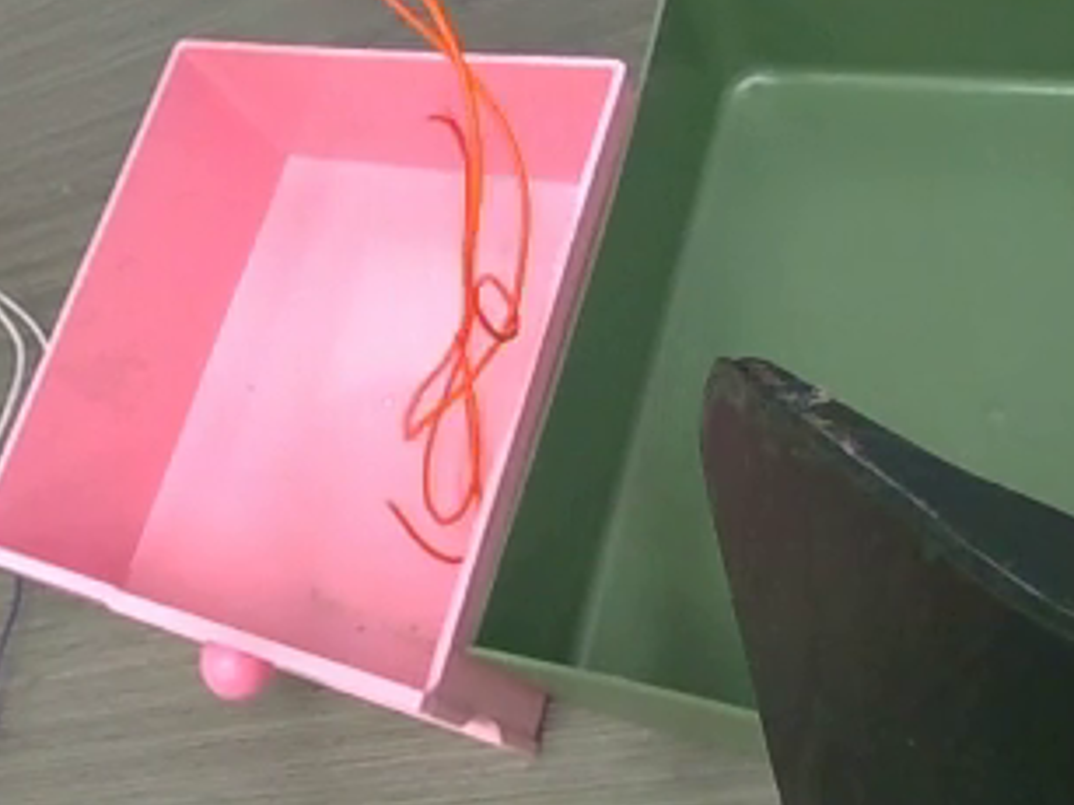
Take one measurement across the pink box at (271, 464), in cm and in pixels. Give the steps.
Actual span ≈ 18.0 cm
Endpoints: (242, 694), (325, 49)
Span in pixels = √((325 - 242)² + (694 - 49)²) = 650 px
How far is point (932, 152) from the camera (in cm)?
37.5
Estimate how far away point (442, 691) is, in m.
0.300
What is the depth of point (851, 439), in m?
0.115
